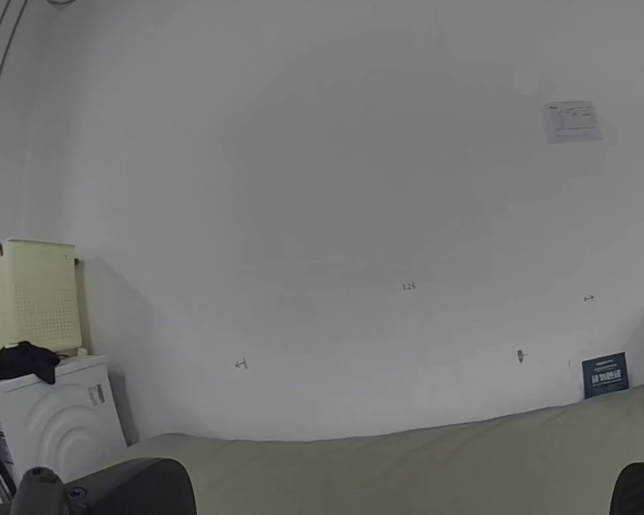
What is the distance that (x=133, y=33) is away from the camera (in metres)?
1.630

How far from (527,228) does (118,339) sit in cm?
169.1

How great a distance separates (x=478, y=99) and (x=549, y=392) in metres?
1.056

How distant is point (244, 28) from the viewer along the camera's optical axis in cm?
143.6

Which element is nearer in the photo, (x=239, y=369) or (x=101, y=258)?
(x=239, y=369)

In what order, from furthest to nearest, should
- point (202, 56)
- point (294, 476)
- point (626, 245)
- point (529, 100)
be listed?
point (202, 56) → point (529, 100) → point (626, 245) → point (294, 476)

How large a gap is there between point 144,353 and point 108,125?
1075mm

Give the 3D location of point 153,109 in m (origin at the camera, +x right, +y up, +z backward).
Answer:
(-0.785, 0.659, -1.525)

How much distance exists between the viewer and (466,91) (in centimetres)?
117.0

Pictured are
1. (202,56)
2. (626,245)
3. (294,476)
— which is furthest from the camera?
(202,56)

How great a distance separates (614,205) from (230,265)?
1399 millimetres

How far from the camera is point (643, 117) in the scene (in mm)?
976

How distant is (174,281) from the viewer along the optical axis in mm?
1420

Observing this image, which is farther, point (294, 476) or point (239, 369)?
point (239, 369)

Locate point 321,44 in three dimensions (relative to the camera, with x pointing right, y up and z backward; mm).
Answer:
(-41, 838, -1331)

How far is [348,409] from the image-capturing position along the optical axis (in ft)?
3.928

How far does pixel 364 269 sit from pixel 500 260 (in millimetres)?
451

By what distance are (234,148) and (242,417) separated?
3.298 feet

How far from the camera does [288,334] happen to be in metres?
1.274

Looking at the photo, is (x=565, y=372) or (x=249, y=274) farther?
(x=249, y=274)

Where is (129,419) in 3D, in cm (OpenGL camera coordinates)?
(-90.3, -69.3, -146.3)

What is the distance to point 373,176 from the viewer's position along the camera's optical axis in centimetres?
123.5

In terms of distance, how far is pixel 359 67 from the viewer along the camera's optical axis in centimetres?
128.1
